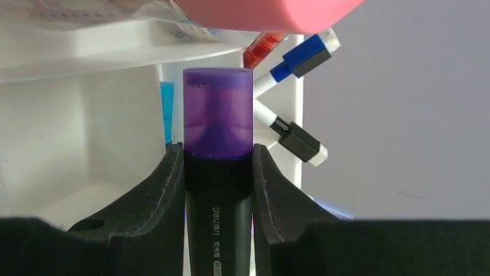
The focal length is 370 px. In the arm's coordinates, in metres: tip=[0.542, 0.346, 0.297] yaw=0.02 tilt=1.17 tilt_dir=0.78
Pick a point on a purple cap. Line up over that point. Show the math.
Purple cap: pixel (218, 93)
Where the gripper would land: (157, 141)
Gap right in the image ≈ -0.018 m, ignoring height (the point only appears right of the landing spot because of the viewpoint)
Gap up in the image ≈ 0.027 m
Image right, in the arm's axes = (cos(yaw), sin(yaw)) = (cos(0.02), sin(0.02)) = (1.000, 0.020)
Image up, in the arm's axes = (-sin(yaw), cos(yaw)) = (-0.020, 1.000)
Move = gap right × image right + gap up × image up = -0.018 × (1.000, 0.020) + 0.027 × (-0.020, 1.000) = (-0.019, 0.027) m
Target = tip + move = (0.542, 0.346) + (-0.019, 0.027) = (0.523, 0.373) m
Length of the move = √((-0.019)² + 0.027²) = 0.033 m
Lined up to begin with (within 0.02 m)? 0.033 ≥ 0.02, so no
